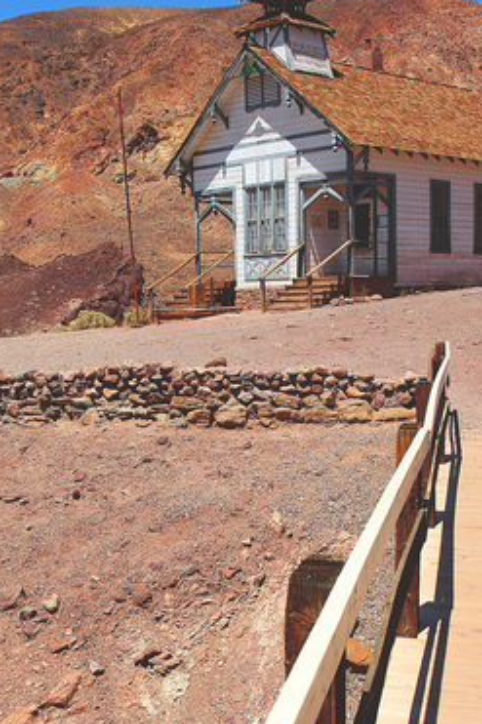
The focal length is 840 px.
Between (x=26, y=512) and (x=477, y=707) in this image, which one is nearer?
(x=477, y=707)

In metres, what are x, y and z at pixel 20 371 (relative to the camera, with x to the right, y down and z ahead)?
(-3.67, 0.17, 13.86)

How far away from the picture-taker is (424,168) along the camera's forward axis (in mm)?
24937

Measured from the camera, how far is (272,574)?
779 cm

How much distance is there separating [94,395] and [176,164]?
16.3 m

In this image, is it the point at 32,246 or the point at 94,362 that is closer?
the point at 94,362

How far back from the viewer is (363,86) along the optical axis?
90.5ft

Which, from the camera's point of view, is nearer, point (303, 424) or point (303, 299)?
point (303, 424)

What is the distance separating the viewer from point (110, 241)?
36.1 meters

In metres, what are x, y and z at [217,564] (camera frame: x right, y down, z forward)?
(-0.23, 1.99, 8.07)

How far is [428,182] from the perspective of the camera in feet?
82.2

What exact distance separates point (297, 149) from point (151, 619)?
18981 millimetres

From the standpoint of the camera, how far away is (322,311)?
20.9 metres

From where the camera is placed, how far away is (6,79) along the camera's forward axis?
70.2m

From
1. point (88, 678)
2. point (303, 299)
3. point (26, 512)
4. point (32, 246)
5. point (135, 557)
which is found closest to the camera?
point (88, 678)

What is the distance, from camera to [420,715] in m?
3.76

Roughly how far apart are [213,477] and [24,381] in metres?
4.92

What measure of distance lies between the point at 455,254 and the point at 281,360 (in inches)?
517

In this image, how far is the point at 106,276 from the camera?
28534 millimetres

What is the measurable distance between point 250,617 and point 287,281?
1774 centimetres

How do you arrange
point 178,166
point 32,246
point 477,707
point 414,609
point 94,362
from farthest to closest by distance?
point 32,246
point 178,166
point 94,362
point 414,609
point 477,707

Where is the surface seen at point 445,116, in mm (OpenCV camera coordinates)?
(6734, -8046, 28361)

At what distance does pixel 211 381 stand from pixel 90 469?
2.14m
